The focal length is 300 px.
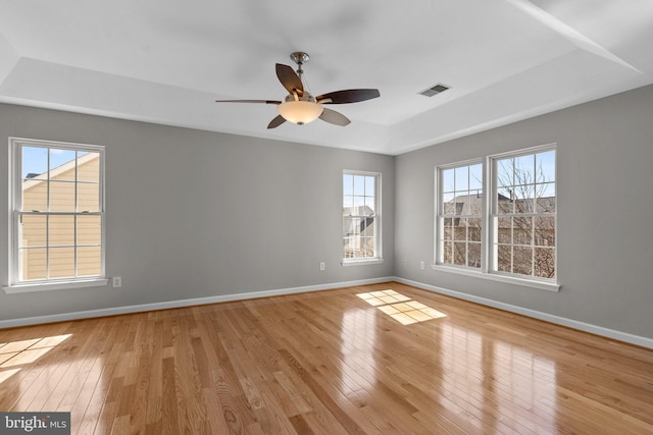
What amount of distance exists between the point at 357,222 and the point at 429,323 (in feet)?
8.18

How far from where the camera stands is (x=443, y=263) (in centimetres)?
517

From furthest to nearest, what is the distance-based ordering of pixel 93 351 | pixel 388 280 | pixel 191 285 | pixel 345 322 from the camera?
pixel 388 280 → pixel 191 285 → pixel 345 322 → pixel 93 351

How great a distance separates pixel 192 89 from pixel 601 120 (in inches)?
186

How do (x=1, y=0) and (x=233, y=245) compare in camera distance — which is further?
(x=233, y=245)

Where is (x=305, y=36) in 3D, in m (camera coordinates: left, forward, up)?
(0.19, 2.74, 1.64)

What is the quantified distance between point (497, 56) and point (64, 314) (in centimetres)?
562

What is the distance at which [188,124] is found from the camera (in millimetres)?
4133

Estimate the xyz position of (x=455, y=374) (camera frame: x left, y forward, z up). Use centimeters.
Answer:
(-102, 241, -125)

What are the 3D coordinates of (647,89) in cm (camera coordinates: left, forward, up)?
(-312, 295, 125)

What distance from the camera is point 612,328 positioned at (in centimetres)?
313

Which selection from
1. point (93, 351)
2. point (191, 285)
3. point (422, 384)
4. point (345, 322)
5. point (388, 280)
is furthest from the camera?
point (388, 280)

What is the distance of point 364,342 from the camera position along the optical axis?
303 cm

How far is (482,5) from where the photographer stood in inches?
92.1

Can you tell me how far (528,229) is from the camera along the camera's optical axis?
3979 millimetres

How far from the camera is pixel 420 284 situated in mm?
5410

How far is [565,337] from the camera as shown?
3.16 metres

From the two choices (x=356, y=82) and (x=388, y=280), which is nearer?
(x=356, y=82)

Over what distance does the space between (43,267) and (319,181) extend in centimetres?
383

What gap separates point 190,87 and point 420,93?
2976 mm

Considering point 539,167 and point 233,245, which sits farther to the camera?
point 233,245

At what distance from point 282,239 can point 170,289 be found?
1.73 metres

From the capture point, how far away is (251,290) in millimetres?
4695
